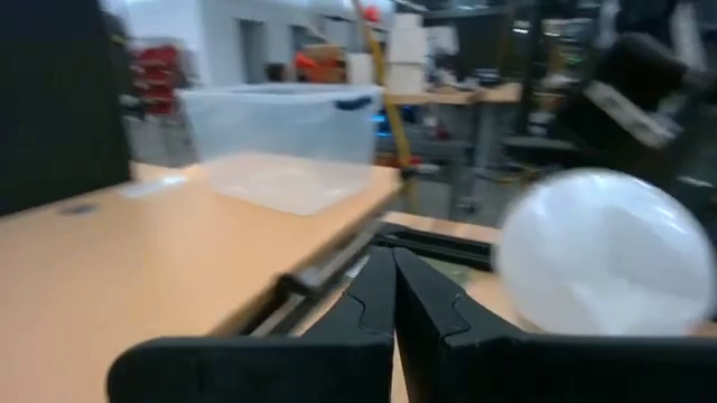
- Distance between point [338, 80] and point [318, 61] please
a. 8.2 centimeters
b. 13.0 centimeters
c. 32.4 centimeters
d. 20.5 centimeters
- d. 20.5 centimeters
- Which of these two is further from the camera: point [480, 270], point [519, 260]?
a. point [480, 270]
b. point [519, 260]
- a. point [480, 270]
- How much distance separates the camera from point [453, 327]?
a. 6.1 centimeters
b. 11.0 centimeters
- a. 6.1 centimeters
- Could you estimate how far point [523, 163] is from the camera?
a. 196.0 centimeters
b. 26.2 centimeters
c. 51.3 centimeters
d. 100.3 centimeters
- d. 100.3 centimeters
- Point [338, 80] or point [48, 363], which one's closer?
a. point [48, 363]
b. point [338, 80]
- a. point [48, 363]
